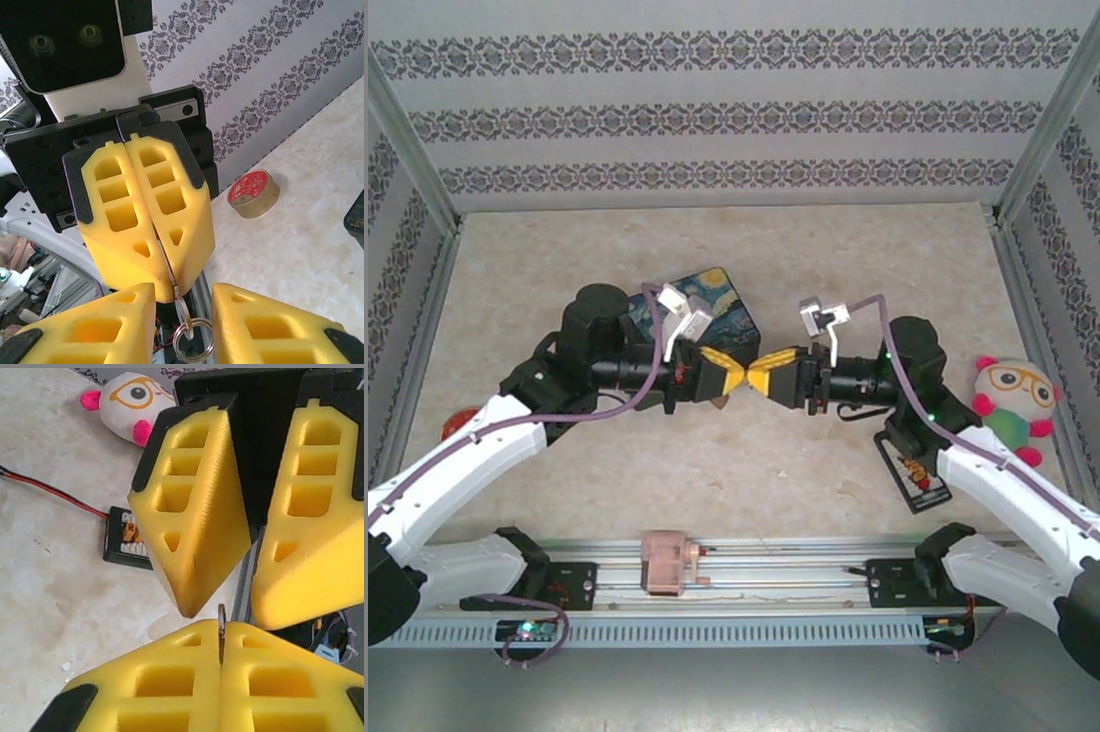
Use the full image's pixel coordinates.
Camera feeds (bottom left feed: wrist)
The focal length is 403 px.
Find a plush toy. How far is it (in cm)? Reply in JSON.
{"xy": [129, 402], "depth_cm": 53.8}
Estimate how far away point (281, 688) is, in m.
0.073
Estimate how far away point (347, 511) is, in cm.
9.6
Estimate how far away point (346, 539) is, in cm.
9.4
